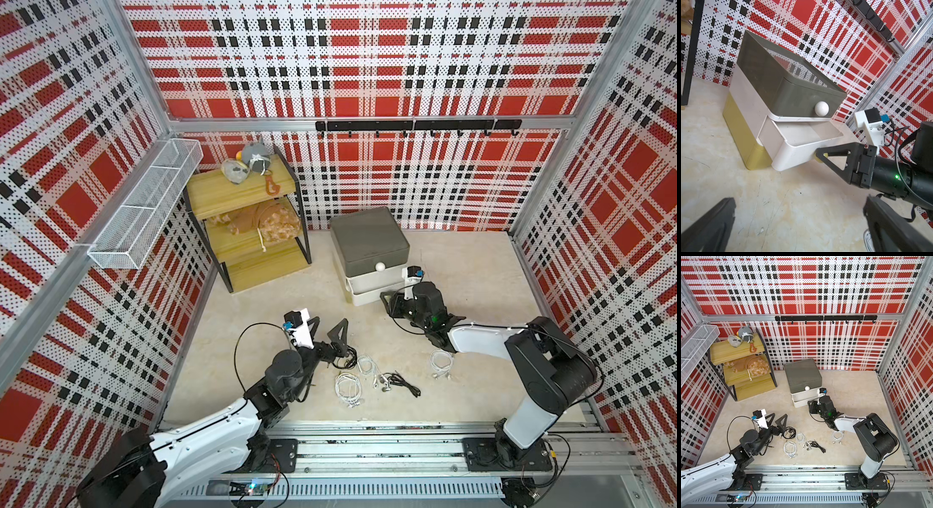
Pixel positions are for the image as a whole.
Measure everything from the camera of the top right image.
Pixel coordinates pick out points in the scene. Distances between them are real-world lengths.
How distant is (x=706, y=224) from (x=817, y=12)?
0.622m

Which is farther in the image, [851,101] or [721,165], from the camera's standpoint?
[851,101]

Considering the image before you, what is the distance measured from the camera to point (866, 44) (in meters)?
0.669

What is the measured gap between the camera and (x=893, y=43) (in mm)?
668

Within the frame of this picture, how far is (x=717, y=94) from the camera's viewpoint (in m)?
0.443

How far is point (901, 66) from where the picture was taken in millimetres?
780

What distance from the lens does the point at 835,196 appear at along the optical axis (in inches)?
15.48

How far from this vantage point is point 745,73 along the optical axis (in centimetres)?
29.6

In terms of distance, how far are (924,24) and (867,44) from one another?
303 millimetres

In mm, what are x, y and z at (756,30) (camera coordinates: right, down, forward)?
(-173, -307, 475)

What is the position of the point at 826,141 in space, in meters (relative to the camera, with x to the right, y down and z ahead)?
(0.042, 0.032, 0.307)

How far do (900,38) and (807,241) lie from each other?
88.4cm

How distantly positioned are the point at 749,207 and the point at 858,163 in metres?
0.209

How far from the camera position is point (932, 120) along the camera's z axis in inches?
25.53

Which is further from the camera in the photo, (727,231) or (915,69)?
(915,69)

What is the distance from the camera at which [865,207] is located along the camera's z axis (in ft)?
0.335

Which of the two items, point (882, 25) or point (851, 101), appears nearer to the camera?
point (882, 25)

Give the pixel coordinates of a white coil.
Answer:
[868, 237]
